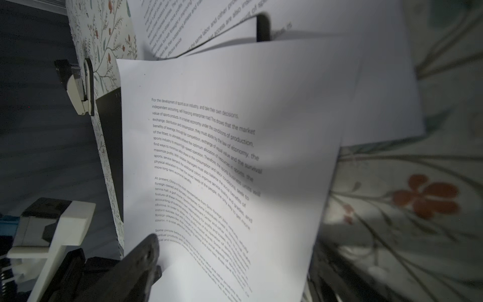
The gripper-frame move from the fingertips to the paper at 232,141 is 0.0 in right, 1.5 in up and 1.8 in forward.
